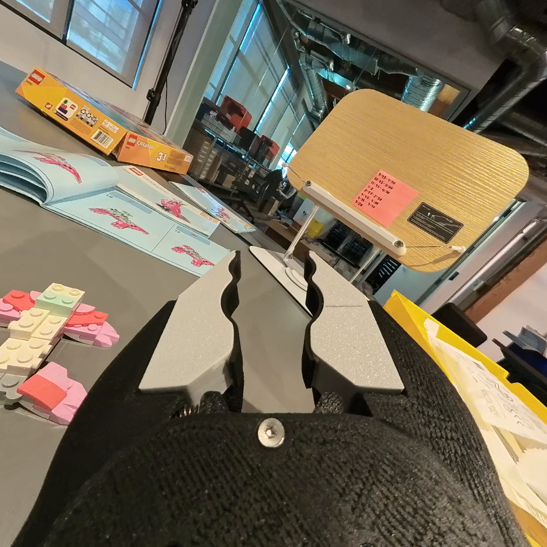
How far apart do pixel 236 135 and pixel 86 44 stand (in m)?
1.97

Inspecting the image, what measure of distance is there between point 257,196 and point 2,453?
4.08 m

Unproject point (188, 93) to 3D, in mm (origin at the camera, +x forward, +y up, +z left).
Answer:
(2959, 2316, 1093)

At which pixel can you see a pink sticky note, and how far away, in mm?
(385,197), 396 mm

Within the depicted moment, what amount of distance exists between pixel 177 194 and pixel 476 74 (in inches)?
117.59

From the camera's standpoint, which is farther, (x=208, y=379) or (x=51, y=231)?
(x=51, y=231)

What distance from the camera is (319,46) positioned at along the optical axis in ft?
11.54

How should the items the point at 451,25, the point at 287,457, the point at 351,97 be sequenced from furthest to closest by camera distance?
the point at 451,25
the point at 351,97
the point at 287,457

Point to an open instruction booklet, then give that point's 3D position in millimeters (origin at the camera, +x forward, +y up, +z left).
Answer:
(118,213), at (287, 75, 194)

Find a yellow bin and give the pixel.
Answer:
(420, 331)

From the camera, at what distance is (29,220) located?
0.20 meters

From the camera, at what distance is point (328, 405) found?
58 millimetres

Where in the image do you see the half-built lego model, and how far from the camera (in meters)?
(44, 340), 0.117 meters

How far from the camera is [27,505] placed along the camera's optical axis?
86 millimetres

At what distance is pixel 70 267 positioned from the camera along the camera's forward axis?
18.4 cm

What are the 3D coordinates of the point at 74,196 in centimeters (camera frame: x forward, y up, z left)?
(25.7, 8.7, 22.3)

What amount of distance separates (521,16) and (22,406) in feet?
11.11

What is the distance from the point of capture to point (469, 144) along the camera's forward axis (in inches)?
14.57

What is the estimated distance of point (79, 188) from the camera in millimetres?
254

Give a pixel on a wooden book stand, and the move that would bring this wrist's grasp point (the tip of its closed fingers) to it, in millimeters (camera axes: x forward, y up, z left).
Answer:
(414,165), offset (237, 170, -241)

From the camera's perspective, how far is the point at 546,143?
2.39 m

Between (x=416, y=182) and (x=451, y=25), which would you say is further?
(x=451, y=25)

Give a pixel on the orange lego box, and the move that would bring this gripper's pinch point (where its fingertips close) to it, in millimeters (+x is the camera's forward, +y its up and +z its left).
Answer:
(97,124), offset (259, 254, 315)
